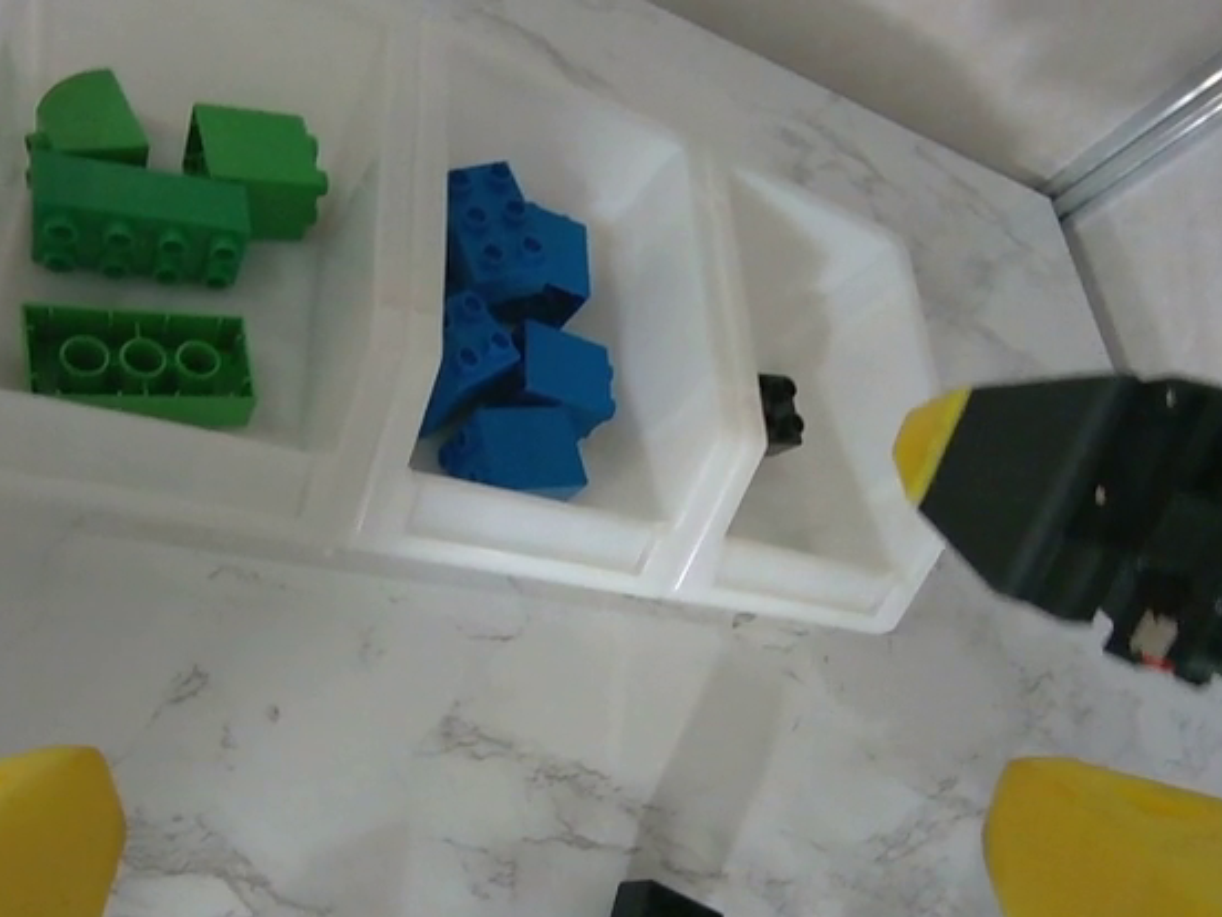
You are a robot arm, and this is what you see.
Question: open gripper how much for the green brick @ (x=116, y=220)? Roughly is fine.
Answer: About 3 cm across.

